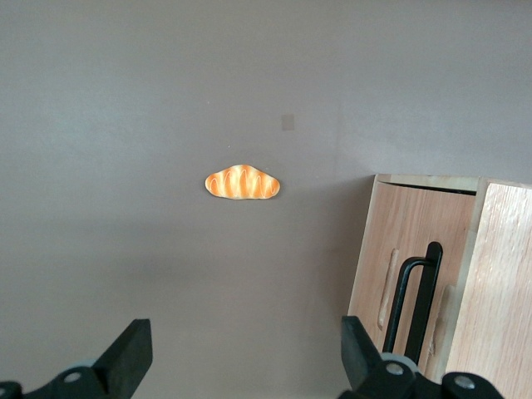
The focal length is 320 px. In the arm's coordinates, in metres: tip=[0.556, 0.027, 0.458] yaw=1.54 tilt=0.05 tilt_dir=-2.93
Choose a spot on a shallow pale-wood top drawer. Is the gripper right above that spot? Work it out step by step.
Shallow pale-wood top drawer: pixel (408, 266)
Going straight down, the gripper lands at: (264, 204)
Gap right in the picture ≈ 0.166 m
Gap up in the picture ≈ -0.042 m
Picture right, in the arm's axes = (cos(yaw), sin(yaw)) = (cos(1.54), sin(1.54)) = (0.031, 1.000)
Picture up, in the arm's axes = (-sin(yaw), cos(yaw)) = (-1.000, 0.031)
Move = gap right × picture right + gap up × picture up = 0.166 × (0.031, 1.000) + (-0.042) × (-1.000, 0.031) = (0.047, 0.165) m
Target = tip + move = (0.556, 0.027) + (0.047, 0.165) = (0.603, 0.192) m
Length of the move = √(0.047² + 0.165²) = 0.172 m
Lined up (within 0.02 m)? 0.172 ≥ 0.02, so no
